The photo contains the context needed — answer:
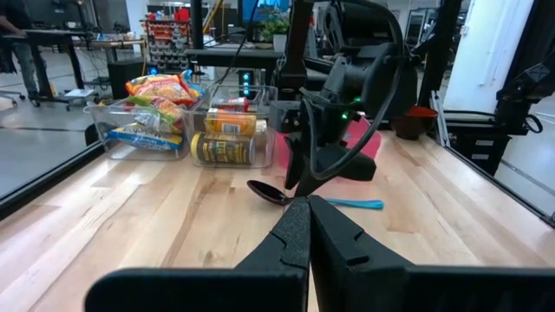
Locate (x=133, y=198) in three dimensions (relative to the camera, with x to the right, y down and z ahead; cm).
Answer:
(-21.3, 5.9, 40.8)

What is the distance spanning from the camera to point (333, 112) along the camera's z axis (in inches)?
13.90

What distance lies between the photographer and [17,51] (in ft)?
11.734

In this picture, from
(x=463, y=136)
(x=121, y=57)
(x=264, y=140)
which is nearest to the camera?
(x=264, y=140)

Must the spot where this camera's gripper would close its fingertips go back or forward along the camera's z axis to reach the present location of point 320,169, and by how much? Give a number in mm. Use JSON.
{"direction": "forward", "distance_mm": 211}

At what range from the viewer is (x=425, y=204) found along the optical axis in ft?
1.378

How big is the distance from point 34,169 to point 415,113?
302.0cm

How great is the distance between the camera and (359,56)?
12.39 inches

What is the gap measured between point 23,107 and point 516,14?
6211 millimetres

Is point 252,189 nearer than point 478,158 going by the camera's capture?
Yes

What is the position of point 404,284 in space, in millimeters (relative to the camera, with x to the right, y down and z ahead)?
(16, 17, 37)

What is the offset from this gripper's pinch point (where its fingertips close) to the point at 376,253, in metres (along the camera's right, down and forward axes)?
(0.012, 0.002, -0.046)

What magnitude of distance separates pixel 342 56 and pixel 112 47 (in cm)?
451.7

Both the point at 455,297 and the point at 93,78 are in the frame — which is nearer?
the point at 455,297

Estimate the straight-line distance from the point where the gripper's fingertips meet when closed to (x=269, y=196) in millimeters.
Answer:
295

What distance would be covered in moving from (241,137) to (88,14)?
4.493 m

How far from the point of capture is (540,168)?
7.645 ft

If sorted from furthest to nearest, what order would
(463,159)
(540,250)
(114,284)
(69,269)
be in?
1. (463,159)
2. (540,250)
3. (69,269)
4. (114,284)

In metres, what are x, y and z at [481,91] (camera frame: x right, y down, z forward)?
(2.257, -0.754, 3.111)

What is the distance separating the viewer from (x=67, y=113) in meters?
3.860

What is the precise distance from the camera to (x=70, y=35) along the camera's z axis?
3.492m

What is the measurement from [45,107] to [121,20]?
171.1 cm

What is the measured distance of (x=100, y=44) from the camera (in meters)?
3.760

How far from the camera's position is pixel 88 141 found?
23.68 inches

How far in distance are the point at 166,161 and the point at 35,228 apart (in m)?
0.219

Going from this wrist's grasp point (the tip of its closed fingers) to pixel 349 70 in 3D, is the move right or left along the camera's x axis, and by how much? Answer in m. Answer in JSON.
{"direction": "right", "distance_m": 0.071}

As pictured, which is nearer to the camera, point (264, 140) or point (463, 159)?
point (264, 140)
